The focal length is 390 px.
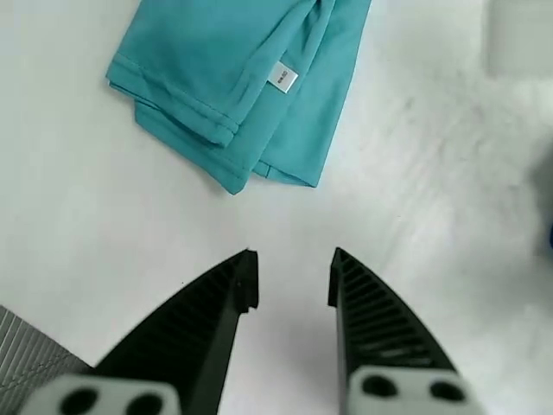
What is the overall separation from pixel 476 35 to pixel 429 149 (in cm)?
7.5

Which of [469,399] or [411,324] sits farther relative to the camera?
[411,324]

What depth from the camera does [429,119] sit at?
248mm

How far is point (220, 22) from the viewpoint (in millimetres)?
243

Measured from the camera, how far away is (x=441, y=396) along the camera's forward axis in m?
0.074

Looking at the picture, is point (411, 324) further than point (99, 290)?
No

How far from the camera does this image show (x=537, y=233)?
0.783 ft

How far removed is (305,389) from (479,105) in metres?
0.216

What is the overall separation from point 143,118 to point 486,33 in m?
0.229

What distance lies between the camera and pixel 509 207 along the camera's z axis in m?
0.241

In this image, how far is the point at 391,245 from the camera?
9.98 inches

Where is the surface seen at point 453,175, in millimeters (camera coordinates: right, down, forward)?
(111, -20, 246)

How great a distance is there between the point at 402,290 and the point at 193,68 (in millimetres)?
196

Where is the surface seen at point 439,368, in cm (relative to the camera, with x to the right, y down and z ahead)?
(3.3, 3.3, 8.1)

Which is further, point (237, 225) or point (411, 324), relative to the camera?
point (237, 225)

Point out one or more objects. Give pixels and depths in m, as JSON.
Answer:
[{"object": "folded teal shirt", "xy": [242, 78], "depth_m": 0.242}]

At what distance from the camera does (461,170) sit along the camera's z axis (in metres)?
0.245

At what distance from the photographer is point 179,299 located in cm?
10.6
